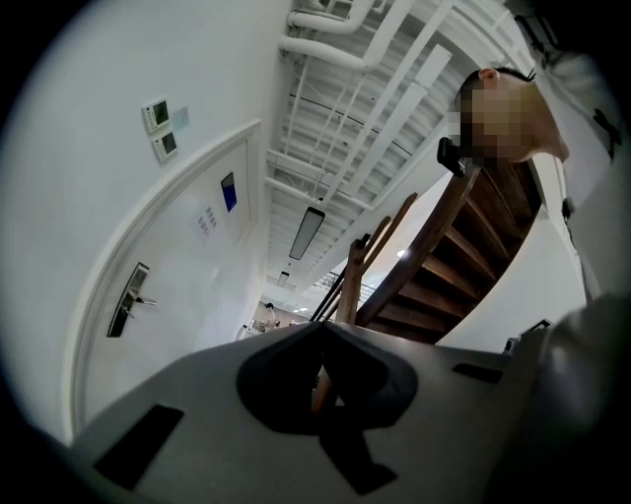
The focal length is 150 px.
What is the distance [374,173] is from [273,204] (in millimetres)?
1335

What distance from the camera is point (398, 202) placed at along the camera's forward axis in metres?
1.18

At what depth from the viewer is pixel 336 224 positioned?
6.553 feet

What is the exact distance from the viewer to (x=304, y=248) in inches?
81.40

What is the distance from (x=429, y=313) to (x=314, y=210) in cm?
164.0

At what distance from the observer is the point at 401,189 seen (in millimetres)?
1079

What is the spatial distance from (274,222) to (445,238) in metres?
2.16

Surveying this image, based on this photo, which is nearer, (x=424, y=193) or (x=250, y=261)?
(x=424, y=193)

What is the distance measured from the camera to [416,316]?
1.25 metres

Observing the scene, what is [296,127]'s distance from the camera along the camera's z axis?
3.475ft

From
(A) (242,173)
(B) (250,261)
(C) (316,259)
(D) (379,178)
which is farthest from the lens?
(C) (316,259)

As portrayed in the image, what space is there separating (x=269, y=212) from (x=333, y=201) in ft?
3.07

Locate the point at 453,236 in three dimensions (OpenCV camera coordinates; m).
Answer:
(0.943, -0.096, 0.811)

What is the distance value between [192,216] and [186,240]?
13.5 cm

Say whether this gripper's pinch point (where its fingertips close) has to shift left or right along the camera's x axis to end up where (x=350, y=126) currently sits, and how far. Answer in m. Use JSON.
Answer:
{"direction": "right", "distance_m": 0.261}

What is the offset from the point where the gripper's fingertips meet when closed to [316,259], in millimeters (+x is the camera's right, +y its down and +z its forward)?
(0, 123, 2819)

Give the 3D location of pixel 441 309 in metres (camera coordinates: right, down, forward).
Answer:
(1.187, 0.565, 1.114)

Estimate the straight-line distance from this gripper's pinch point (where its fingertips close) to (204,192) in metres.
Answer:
0.85

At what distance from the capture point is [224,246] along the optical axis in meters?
1.10

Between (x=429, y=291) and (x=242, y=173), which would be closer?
(x=242, y=173)

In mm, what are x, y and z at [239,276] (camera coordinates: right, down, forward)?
(-997, 331, 1771)

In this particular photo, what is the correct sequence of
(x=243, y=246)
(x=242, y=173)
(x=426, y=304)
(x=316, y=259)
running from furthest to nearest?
1. (x=316, y=259)
2. (x=243, y=246)
3. (x=426, y=304)
4. (x=242, y=173)

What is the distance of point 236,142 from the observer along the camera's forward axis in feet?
2.11

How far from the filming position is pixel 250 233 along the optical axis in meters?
1.59

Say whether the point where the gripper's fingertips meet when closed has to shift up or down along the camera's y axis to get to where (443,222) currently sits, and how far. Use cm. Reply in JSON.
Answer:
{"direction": "up", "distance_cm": 23.5}

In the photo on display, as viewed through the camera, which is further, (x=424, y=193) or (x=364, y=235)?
(x=364, y=235)

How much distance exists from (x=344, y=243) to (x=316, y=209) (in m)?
0.78
